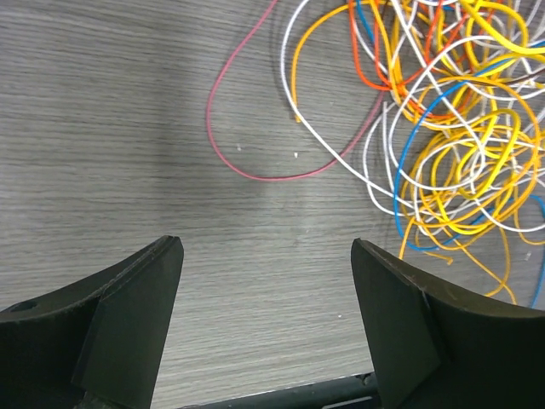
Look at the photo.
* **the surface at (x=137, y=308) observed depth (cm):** 10
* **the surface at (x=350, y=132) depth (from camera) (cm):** 21
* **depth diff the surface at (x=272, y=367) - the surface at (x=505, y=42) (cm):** 7
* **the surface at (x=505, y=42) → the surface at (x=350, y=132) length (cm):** 9
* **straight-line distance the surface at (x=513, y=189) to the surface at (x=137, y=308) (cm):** 29
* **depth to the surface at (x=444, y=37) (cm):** 19
